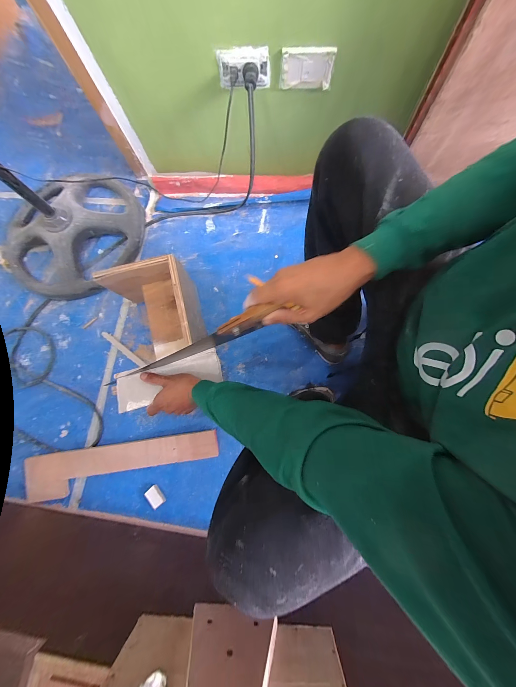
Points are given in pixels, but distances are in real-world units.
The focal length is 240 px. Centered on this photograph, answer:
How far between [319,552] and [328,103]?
959 mm

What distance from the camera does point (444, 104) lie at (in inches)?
20.00

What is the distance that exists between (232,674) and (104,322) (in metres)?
0.825

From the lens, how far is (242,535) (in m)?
0.258

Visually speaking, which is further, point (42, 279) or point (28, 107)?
point (28, 107)

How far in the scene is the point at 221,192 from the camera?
0.858 m

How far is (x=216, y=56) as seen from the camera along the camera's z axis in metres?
0.549

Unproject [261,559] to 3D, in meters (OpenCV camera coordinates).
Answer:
(0.004, 0.220, 0.245)

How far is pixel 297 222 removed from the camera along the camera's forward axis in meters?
0.815

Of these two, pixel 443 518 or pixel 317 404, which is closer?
pixel 443 518

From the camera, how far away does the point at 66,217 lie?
0.761 m

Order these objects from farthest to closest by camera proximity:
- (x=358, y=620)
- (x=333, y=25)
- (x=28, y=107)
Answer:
(x=28, y=107) → (x=333, y=25) → (x=358, y=620)

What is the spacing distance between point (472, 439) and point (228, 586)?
26.1 cm

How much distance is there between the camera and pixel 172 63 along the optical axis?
544 mm

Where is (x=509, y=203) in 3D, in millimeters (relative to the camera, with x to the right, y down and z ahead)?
(268, -149, 257)

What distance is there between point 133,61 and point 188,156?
0.777 ft

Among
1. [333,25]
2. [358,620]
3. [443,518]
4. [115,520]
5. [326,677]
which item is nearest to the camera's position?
[443,518]

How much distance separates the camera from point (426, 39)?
1.698ft

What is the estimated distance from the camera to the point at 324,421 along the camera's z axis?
0.885ft

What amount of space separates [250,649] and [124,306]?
0.817 m

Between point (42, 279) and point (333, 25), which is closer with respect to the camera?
point (333, 25)

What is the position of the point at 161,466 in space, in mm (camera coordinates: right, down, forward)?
(-276, 352, 692)

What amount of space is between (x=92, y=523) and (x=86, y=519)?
26mm
